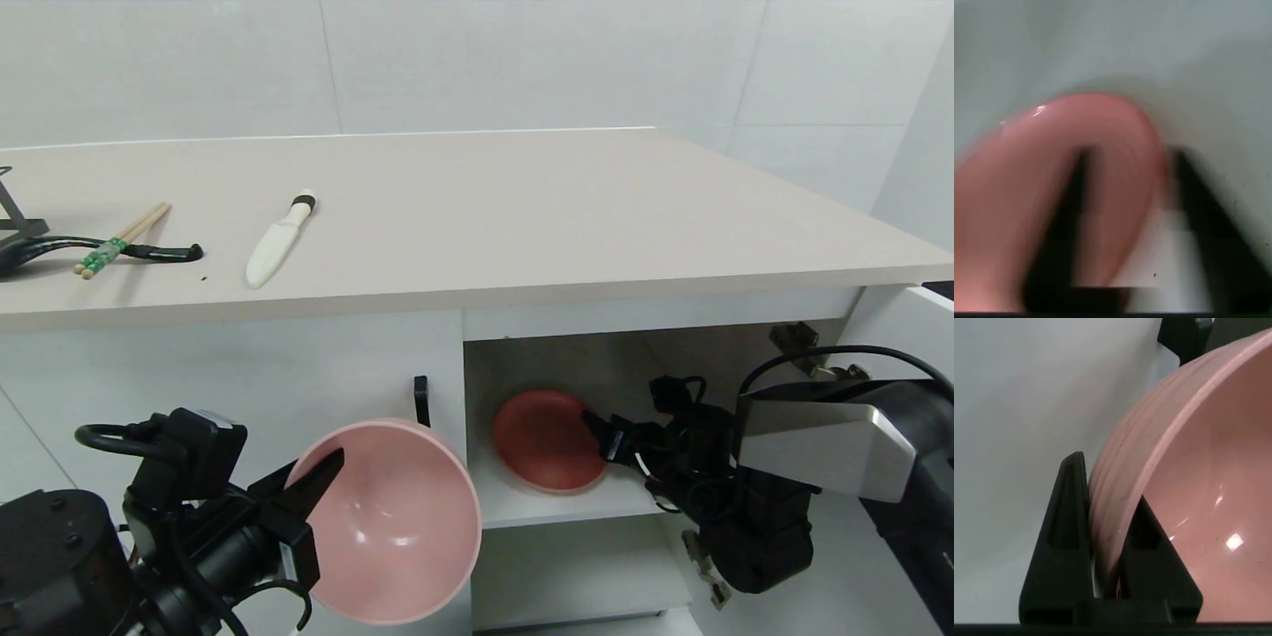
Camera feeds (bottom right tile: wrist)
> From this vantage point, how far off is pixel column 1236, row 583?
17.9cm
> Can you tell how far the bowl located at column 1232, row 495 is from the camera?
18.2cm
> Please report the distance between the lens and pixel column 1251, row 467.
17.7cm
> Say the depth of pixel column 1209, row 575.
17.8cm
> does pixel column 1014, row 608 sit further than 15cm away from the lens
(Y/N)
Y
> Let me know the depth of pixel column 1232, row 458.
17.3cm
